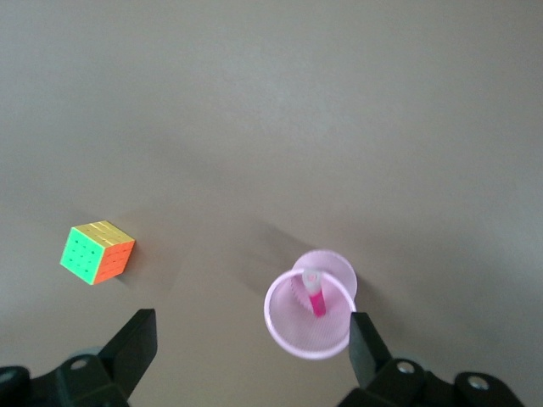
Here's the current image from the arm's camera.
range to the marker from gripper tips	17 cm
L/R of the cup w.r.t. gripper	right
end effector approach offset of the cup	22 cm
the colour cube lateral position vs fingertips	22 cm left
